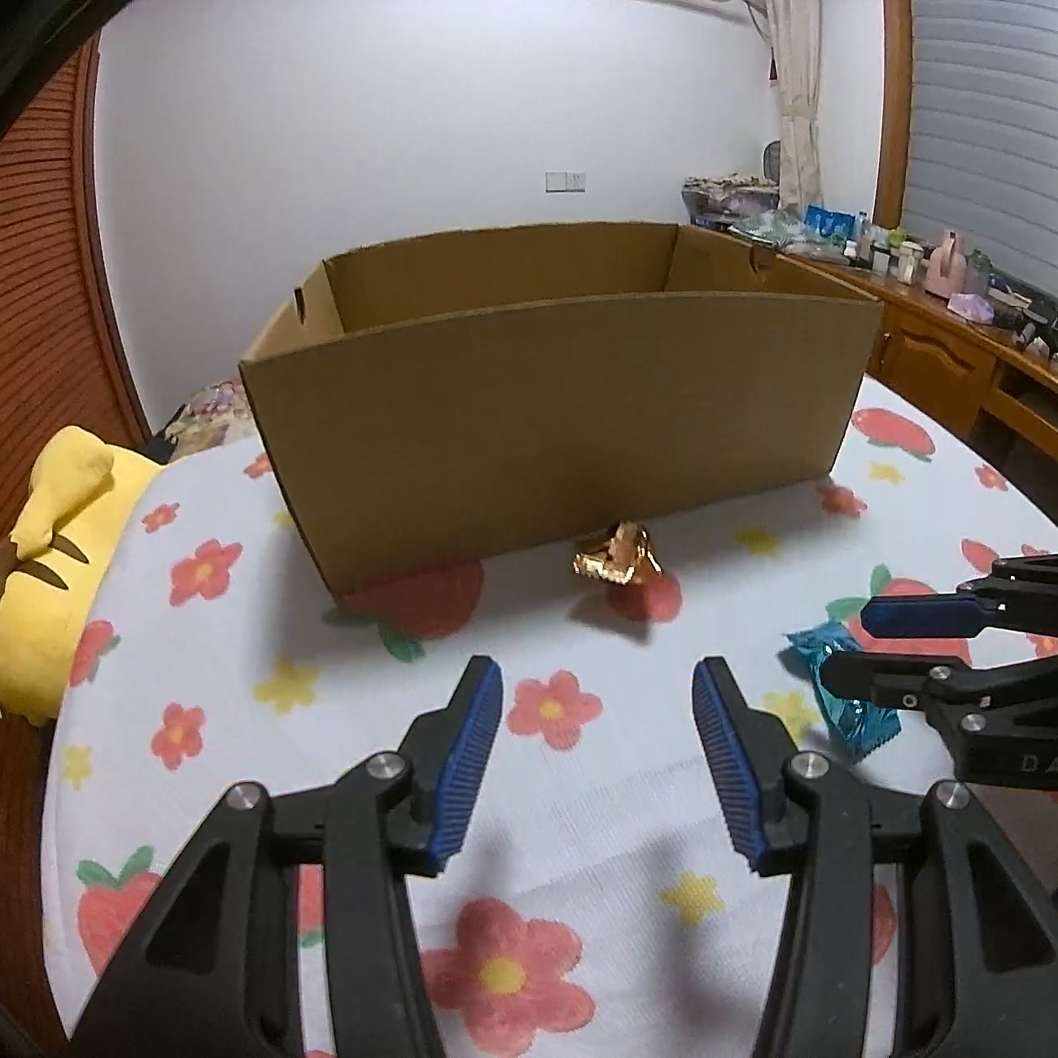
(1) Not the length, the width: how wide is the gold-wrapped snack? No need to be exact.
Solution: 3 cm.
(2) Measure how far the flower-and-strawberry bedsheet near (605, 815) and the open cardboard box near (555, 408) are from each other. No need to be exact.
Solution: 15 cm.
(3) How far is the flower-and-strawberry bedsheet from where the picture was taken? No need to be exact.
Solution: 15 cm.
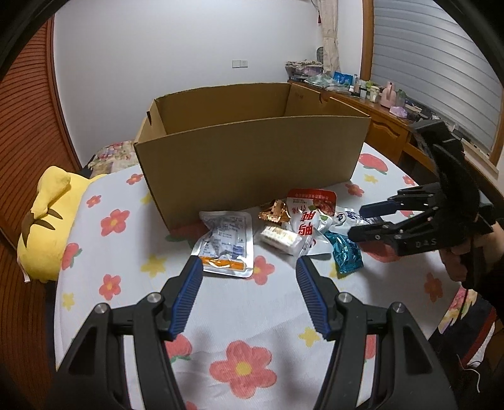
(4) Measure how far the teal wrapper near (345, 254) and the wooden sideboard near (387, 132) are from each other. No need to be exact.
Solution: 135 cm.
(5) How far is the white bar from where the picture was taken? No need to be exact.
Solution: 20 cm.
